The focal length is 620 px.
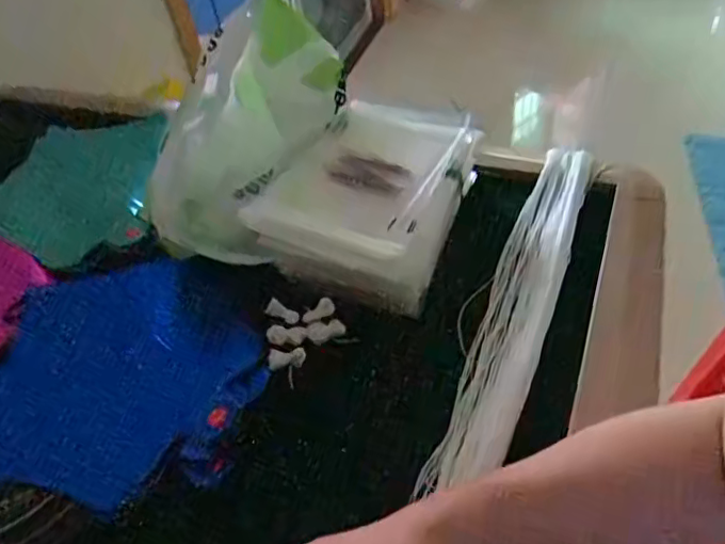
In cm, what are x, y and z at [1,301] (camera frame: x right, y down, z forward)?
(-34.6, 2.8, 59.5)

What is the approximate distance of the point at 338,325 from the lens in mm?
530

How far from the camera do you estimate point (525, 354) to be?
1.654 feet

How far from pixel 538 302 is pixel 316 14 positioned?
225.9 cm

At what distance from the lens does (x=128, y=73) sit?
1627 mm

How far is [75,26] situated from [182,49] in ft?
0.844

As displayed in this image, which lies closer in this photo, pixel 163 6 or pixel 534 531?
pixel 534 531

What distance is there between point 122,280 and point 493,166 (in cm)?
39.0

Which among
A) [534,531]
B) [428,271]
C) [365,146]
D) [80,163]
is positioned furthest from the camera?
[80,163]

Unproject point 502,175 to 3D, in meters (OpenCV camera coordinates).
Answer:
(0.147, -0.101, 0.651)

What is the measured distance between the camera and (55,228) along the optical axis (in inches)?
26.03

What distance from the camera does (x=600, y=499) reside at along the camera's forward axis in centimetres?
36.2

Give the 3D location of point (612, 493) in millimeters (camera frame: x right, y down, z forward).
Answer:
(146, 129, 362)

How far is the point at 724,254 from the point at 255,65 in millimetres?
582

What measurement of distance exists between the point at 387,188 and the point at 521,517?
30.1 cm

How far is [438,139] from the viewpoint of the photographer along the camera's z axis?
62.3 cm

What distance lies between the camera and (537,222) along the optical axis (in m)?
0.609

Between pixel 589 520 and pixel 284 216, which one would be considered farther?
pixel 284 216

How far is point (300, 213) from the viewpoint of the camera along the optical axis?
0.527 m

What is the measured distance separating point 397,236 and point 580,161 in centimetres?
24.4

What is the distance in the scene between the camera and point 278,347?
0.535 m

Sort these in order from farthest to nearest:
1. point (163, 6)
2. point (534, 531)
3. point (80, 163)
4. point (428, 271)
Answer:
point (163, 6) > point (80, 163) > point (428, 271) > point (534, 531)

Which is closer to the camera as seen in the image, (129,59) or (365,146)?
(365,146)
